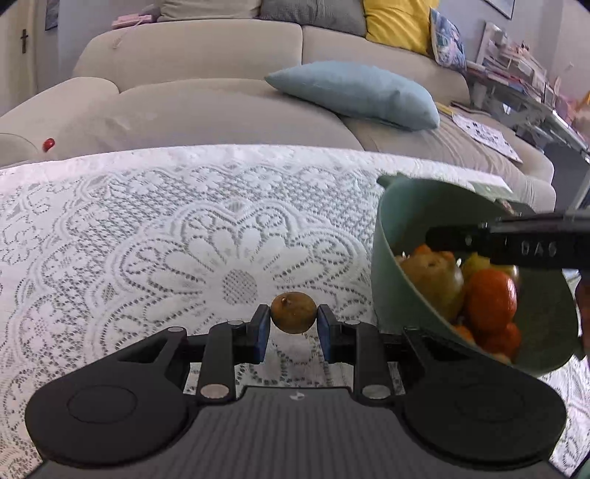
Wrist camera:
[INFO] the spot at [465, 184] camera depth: 46.1 cm
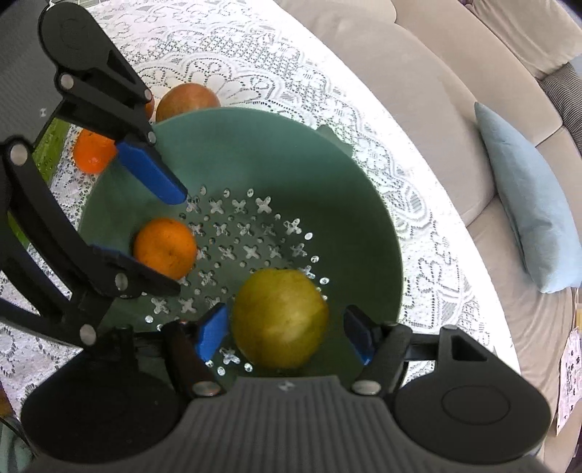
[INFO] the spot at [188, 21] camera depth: 32.0 cm
